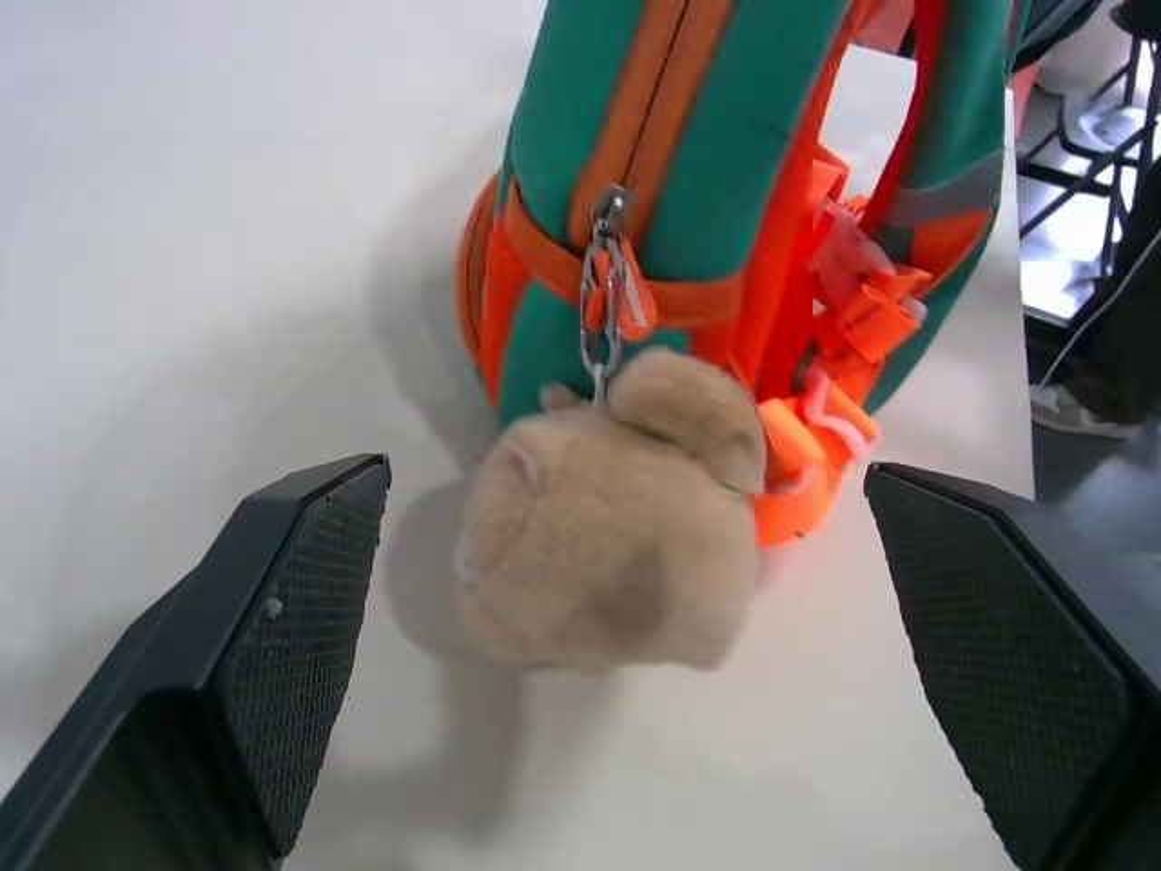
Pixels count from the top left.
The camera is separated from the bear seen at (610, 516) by 13.6 cm.
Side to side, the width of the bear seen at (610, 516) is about 5.8 cm.
